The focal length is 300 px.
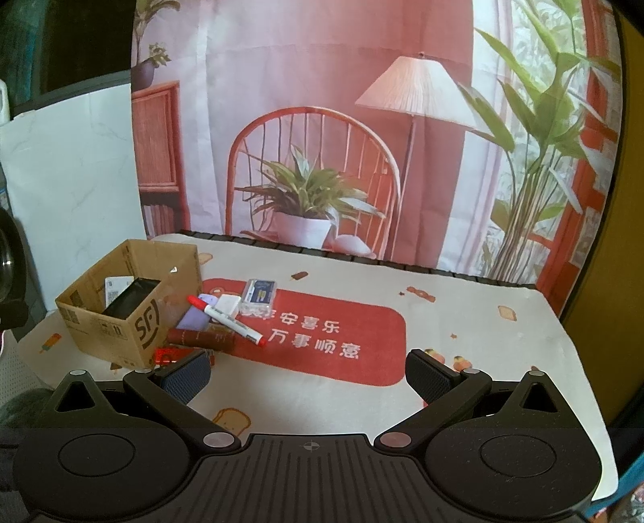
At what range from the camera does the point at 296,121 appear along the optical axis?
570mm

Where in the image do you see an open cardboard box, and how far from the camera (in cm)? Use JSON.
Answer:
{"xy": [121, 306], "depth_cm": 44.2}

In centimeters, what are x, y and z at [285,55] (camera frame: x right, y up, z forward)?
(-4.8, 46.7, 49.4)

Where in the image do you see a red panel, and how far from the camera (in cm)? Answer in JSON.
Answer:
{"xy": [334, 334], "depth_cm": 45.7}

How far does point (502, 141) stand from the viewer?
0.463 metres

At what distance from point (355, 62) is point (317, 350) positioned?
1.752ft

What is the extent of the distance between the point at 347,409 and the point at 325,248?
438 mm

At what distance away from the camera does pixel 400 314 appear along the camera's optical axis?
0.504 meters

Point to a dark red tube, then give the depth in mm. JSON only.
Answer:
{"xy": [201, 339], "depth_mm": 404}

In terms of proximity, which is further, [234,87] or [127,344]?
[234,87]

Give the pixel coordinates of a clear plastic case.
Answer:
[260, 300]

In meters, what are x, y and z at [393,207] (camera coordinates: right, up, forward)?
(0.183, 0.157, 0.615)

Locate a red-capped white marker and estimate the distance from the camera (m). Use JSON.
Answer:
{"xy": [228, 318], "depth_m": 0.437}

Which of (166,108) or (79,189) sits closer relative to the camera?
(166,108)

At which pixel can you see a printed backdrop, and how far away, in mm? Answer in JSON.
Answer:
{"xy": [322, 141], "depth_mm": 581}

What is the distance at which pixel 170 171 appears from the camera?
28.03 inches

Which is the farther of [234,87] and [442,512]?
[234,87]

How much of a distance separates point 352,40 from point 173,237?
24.98 inches

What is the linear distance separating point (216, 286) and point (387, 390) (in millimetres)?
358

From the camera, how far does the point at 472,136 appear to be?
48.1 cm

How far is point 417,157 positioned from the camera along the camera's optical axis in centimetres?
54.1

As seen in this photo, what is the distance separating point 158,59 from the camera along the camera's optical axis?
54.6 cm

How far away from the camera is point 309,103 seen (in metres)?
0.542
